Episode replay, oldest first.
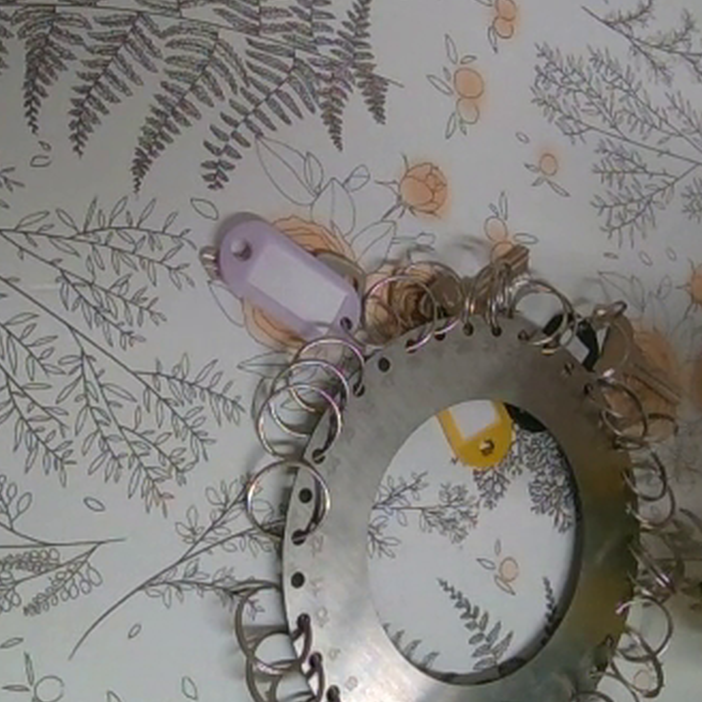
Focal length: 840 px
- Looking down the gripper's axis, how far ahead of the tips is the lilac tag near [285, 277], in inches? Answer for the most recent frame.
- 5.8 in
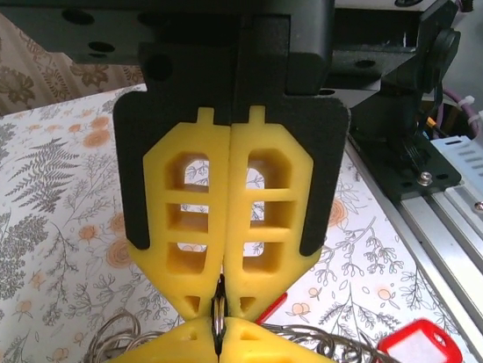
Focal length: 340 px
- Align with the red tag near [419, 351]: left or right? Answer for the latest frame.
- right
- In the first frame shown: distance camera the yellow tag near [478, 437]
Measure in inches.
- 10.5 in
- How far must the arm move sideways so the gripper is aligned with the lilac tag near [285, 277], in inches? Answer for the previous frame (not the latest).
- 0.1 in left
